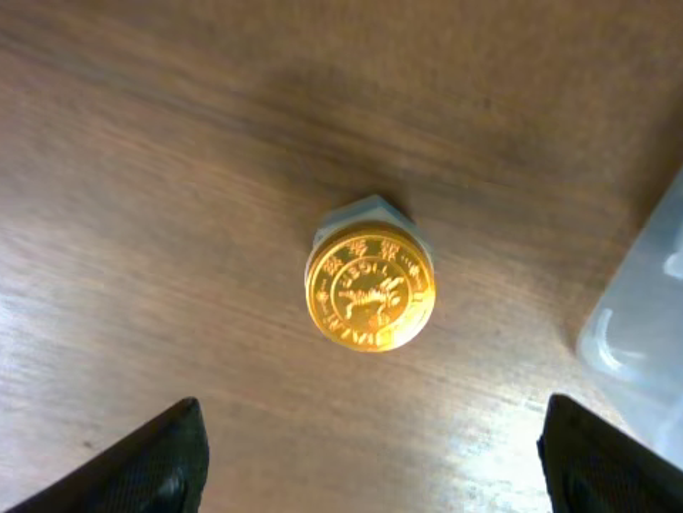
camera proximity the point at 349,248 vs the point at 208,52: the point at 349,248
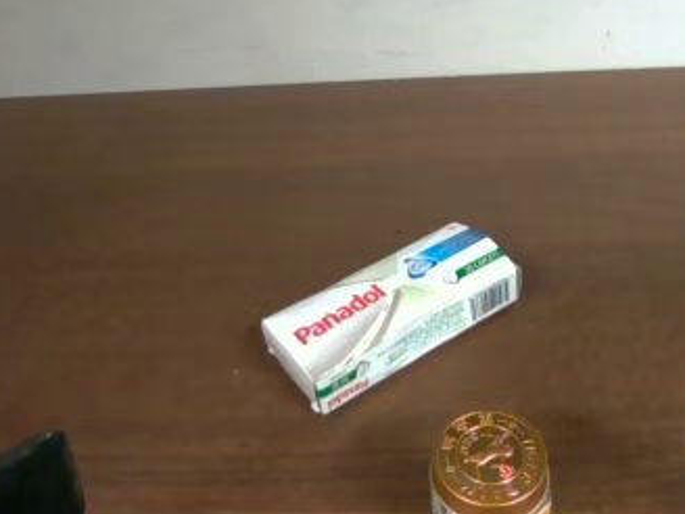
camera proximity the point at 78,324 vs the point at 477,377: the point at 477,377
